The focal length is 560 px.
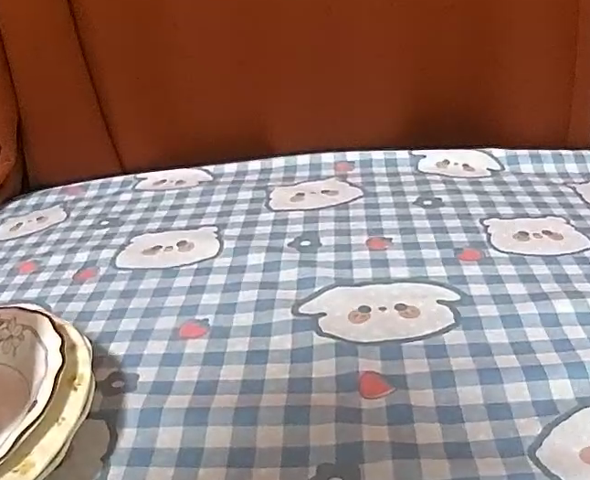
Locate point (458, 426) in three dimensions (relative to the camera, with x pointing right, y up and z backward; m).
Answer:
(0.092, -0.102, -0.293)

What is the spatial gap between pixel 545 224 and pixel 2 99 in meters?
0.631

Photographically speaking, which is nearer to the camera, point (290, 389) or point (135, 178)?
point (290, 389)

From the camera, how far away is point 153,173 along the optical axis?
708 millimetres

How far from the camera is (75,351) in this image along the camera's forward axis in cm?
31.6

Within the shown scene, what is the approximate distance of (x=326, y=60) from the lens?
0.643 m

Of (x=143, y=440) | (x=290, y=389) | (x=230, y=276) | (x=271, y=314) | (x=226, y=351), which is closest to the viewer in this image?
(x=143, y=440)

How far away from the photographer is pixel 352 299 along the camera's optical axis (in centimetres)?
41.6

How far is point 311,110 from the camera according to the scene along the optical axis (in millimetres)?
676

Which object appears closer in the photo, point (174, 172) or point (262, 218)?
point (262, 218)

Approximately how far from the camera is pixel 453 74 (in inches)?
25.21

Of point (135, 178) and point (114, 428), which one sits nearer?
point (114, 428)

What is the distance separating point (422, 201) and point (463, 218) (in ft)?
0.177

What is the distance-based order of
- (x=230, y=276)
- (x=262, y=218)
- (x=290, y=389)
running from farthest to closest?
(x=262, y=218) → (x=230, y=276) → (x=290, y=389)

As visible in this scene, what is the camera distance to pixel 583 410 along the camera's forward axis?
0.291 metres

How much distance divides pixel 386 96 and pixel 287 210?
20.9cm

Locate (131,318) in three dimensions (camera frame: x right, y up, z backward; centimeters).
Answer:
(-12.6, -5.7, -41.9)

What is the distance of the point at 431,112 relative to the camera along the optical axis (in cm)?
67.0

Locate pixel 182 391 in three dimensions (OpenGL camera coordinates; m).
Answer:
(-0.072, -0.093, -0.340)

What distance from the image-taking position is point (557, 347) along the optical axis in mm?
344

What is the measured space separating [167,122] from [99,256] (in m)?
0.233

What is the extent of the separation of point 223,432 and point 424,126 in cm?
49.5

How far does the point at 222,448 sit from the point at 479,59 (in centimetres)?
53.8
